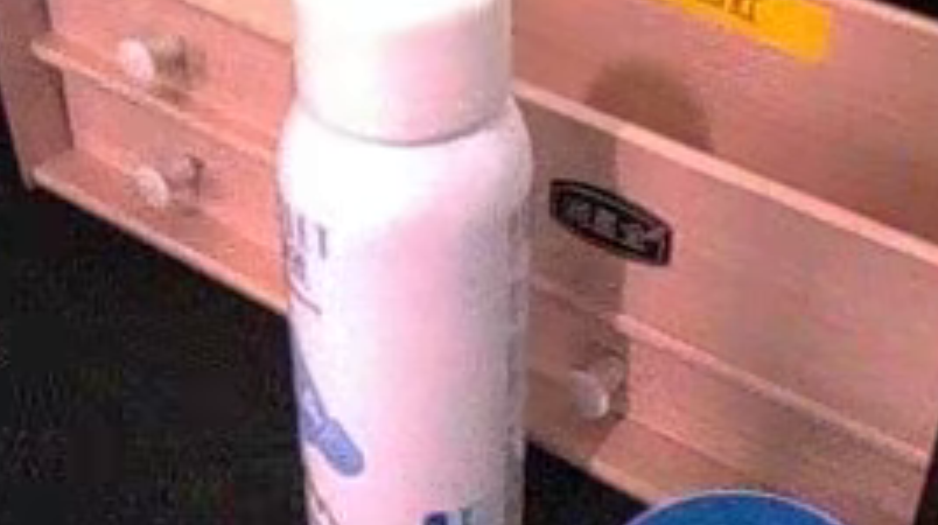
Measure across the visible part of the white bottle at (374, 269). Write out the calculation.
Physical size ~ 4.1 cm
Edges: (288, 269), (526, 269)
Size in the image = 526 - 288 = 238 px
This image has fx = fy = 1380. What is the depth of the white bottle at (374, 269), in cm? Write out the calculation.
Distance from the camera = focal length * physical size / size in the image = 1380 * 4.1 / 238 = 23.8 cm
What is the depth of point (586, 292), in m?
0.312
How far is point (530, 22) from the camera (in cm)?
35.9
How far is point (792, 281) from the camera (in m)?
0.279
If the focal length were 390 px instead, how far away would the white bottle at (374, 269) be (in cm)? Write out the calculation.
Distance from the camera = focal length * physical size / size in the image = 390 * 4.1 / 238 = 6.7 cm
